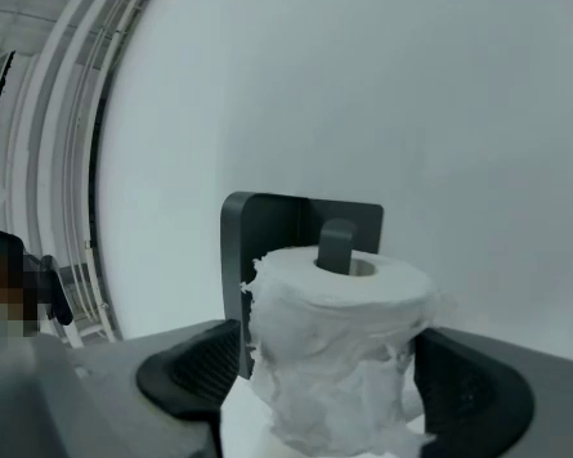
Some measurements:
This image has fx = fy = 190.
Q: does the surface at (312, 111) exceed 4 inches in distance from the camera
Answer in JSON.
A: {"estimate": true}
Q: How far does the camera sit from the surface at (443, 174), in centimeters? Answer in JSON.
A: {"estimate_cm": 13.4}
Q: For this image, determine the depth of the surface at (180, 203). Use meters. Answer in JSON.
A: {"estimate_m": 0.359}
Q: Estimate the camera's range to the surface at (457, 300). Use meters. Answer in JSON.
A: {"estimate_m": 0.133}
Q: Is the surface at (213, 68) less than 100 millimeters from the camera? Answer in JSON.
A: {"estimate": false}
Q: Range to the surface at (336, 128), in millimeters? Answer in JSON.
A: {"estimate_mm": 186}
